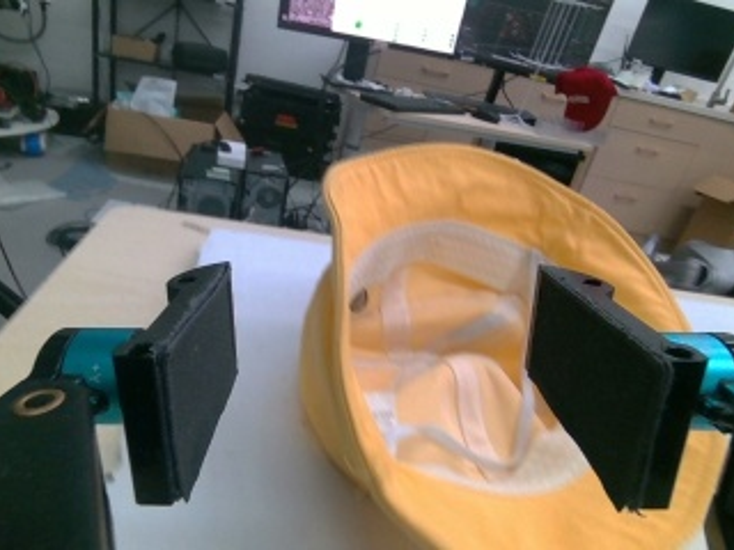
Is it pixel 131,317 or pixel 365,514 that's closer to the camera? pixel 365,514
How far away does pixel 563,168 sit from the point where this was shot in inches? 115.6 inches
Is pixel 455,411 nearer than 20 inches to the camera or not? yes
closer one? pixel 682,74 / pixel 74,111 pixel 74,111
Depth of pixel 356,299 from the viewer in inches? 10.8 inches
